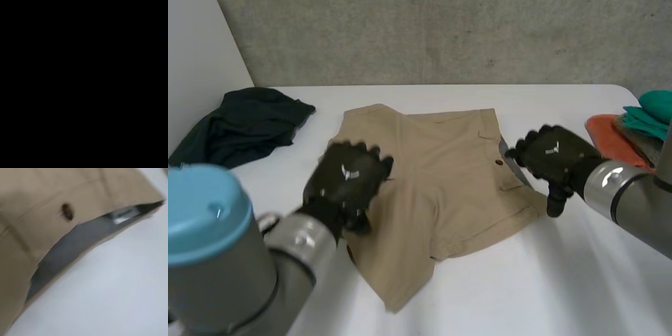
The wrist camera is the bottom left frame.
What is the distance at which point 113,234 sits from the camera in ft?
1.215

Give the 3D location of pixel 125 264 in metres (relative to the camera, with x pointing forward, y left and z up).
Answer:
(0.377, -0.047, -0.013)

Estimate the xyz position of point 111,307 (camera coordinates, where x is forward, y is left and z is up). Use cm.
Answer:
(32.1, -2.6, -5.4)

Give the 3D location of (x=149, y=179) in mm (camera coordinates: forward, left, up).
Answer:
(580, -119, 132)

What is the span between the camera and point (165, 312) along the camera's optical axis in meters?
0.389

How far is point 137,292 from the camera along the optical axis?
0.364 metres

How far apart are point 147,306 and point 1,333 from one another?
19.3cm

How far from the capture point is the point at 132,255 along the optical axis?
1.305 feet

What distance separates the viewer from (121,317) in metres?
0.325

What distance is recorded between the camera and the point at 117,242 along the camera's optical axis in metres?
0.387

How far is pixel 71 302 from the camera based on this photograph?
28.5 centimetres

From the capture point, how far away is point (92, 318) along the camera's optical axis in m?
0.295

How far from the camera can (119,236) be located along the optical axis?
396 mm
